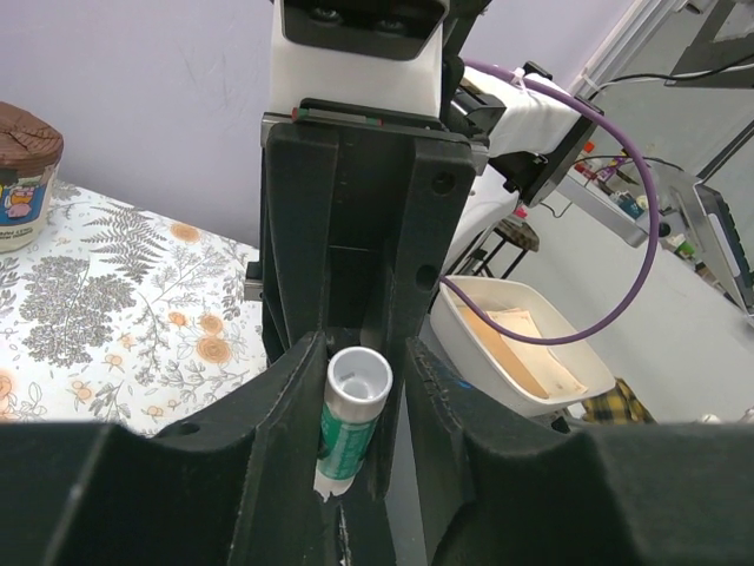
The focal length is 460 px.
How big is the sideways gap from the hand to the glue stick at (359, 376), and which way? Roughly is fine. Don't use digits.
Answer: One millimetre left
